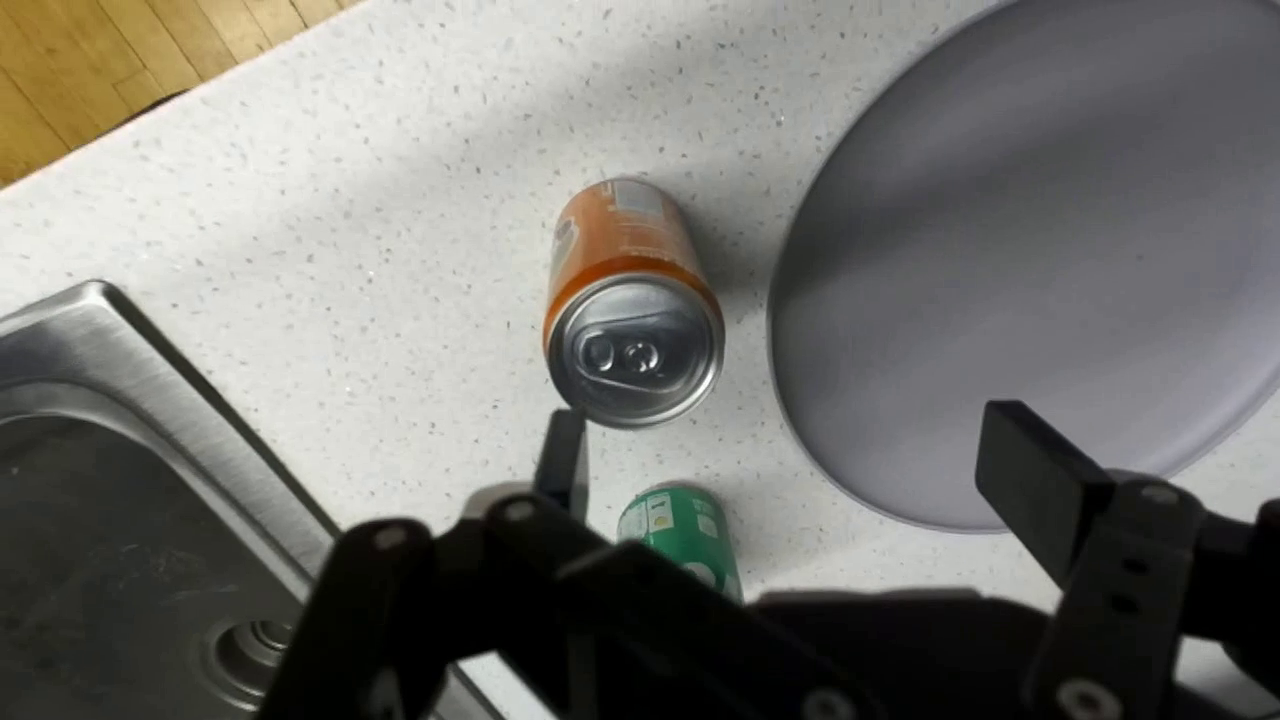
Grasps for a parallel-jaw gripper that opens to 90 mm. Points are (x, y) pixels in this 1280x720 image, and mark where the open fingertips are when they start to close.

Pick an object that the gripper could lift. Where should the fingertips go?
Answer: [[518, 325], [744, 297]]

